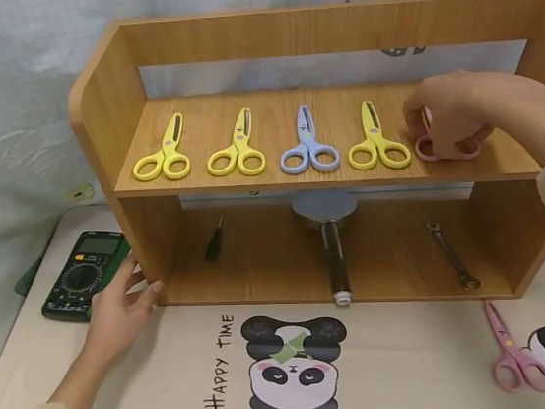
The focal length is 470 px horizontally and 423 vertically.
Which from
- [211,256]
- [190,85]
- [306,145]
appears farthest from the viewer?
[211,256]

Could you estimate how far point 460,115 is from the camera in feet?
1.277

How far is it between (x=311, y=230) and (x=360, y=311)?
0.151m

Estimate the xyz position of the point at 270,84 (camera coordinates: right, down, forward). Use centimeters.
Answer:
(-0.4, -18.4, 64.9)

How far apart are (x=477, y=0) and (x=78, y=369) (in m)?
0.625

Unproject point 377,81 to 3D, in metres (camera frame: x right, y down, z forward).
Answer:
(0.135, -0.176, 0.614)

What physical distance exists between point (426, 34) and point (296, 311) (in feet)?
1.390

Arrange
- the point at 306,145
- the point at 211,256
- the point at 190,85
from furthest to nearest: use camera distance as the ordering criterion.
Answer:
the point at 211,256
the point at 190,85
the point at 306,145

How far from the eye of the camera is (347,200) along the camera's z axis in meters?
0.764

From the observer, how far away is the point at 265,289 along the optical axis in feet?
2.226

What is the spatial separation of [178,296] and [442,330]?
0.358m

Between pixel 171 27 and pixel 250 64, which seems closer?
pixel 171 27

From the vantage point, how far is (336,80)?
2.045ft

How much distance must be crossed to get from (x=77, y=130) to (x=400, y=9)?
0.379m

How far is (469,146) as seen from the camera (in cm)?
49.8

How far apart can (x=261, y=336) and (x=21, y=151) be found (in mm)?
412

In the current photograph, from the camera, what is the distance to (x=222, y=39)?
54.8 cm

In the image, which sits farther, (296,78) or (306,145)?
(296,78)

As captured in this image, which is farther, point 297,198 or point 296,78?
point 297,198

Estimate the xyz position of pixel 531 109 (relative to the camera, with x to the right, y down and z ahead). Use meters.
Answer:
(0.178, -0.073, 0.336)

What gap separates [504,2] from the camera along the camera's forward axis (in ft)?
1.760

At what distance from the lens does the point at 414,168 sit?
0.493 meters

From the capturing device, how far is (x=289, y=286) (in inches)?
26.69
